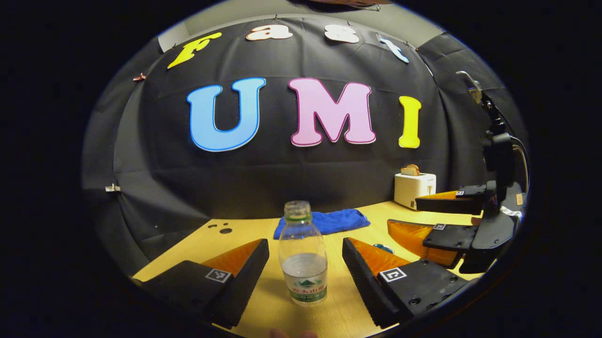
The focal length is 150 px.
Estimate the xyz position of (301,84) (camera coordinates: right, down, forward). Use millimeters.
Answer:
(-11, -374, 487)

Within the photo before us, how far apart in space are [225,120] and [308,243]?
1.716ft

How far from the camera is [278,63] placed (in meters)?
0.455

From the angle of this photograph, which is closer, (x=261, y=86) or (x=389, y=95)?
(x=261, y=86)

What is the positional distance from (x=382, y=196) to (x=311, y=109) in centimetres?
56.2

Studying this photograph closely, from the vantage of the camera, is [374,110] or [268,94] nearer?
[268,94]

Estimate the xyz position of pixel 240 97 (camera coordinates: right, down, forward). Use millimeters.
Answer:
(-233, -307, 457)

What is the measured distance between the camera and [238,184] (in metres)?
0.539

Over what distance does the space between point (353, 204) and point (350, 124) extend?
396mm

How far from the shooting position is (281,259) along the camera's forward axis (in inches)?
6.07

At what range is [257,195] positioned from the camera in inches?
22.27

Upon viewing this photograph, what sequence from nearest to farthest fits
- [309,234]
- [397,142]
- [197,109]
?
1. [309,234]
2. [197,109]
3. [397,142]

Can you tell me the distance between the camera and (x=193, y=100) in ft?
1.370

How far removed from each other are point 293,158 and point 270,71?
41.0 centimetres

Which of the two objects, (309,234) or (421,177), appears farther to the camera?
(421,177)

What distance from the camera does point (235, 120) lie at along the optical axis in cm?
47.3

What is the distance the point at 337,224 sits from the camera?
491 millimetres

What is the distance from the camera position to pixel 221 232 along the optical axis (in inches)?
18.72

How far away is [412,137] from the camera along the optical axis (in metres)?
0.611

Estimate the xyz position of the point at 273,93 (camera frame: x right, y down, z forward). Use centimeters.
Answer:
(-11.6, -32.6, 48.1)

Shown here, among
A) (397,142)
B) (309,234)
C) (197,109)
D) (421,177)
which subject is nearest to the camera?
(309,234)

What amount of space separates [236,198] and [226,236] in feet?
0.591

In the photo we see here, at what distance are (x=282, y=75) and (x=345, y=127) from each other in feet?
1.126
